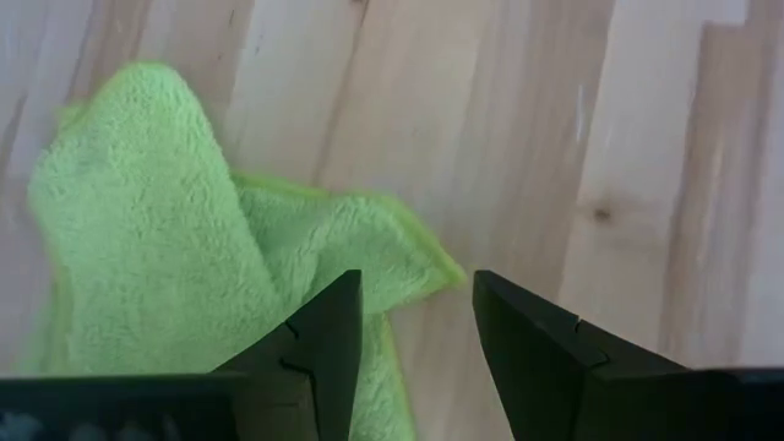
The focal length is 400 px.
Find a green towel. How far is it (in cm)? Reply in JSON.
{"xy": [194, 249], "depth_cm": 13.7}
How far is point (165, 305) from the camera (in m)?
0.138
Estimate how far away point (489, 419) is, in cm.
13.5
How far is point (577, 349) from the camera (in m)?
0.065
